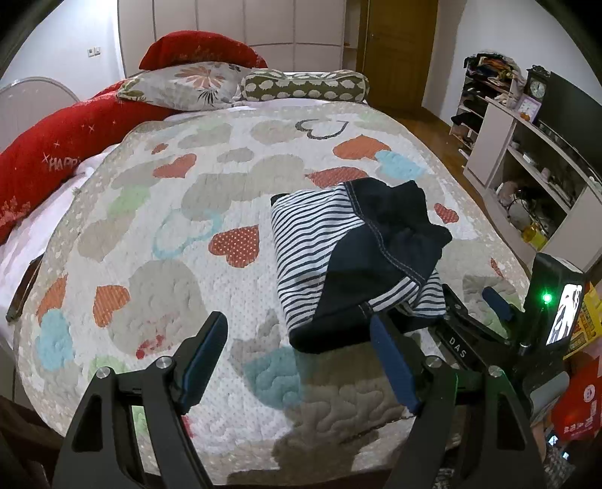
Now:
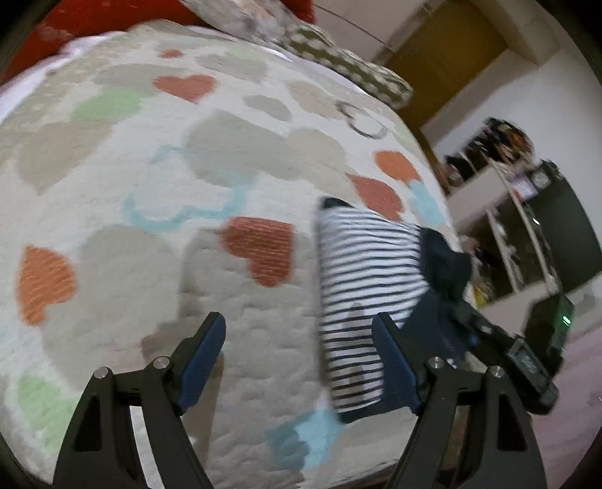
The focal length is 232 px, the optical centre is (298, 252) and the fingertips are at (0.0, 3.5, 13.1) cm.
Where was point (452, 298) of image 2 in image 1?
[407, 226]
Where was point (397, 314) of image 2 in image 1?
[322, 250]
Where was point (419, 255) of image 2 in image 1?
[345, 202]
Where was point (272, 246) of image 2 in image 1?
[243, 242]
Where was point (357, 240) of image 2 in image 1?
[286, 213]
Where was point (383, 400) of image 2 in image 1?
[318, 318]
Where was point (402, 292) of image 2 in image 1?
[325, 233]
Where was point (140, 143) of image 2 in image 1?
[154, 215]
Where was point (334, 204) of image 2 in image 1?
[276, 198]
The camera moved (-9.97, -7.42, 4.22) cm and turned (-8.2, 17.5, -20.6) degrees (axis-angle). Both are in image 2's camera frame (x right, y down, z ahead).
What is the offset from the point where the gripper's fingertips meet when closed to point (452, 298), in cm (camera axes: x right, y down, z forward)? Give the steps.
Same point in image 1: (407, 226)
Lens distortion: too large to triangulate
Estimated depth ≈ 17.8 cm
Right of the camera ≈ 14.3 cm
Down from the camera ≈ 4.2 cm
From the fingertips = (right, down, depth) - fingertips = (14.3, 4.2, 17.8) - (0.0, 3.5, 13.1) = (14.3, 0.7, 4.7) cm
Is that point where the fingertips would close? no
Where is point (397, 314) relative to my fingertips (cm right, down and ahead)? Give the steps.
Same point in image 1: (322, 250)
Lens distortion: small
Corrected for the turn = (322, 250) rotated by (8.2, -17.5, 20.6) degrees = (257, 213)
Disparity in x = 257 - 397 = -140 px
Pixels from centre = 257 - 298 = -41 px
Depth = (focal length × move right - pixels from centre × move ahead) / disparity = (232 × (-9.97) - (-41) × 4.22) / (-140) = (-2313.04 - (-173.02)) / (-140) = -2140.02 / (-140) = 15.3 cm
Right of the camera ≈ 7.1 cm
Down from the camera ≈ 4.5 cm
From the fingertips = (right, down, depth) - fingertips = (7.1, 4.5, 15.3) - (0.0, 3.5, 13.1) = (7.1, 1.0, 2.2) cm
Is that point where the fingertips would close? no
